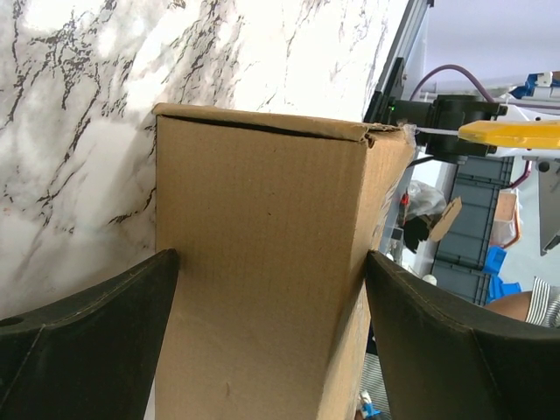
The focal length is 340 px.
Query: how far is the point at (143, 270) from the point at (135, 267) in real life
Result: approx. 5 millimetres
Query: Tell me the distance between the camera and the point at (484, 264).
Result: approx. 2213 millimetres
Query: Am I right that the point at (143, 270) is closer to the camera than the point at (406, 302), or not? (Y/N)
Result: N
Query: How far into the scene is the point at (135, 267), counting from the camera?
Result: approx. 119 millimetres
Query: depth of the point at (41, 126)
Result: approx. 103 millimetres
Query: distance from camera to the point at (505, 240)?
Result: approx. 2277 millimetres
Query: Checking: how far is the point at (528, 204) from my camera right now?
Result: approx. 2412 millimetres
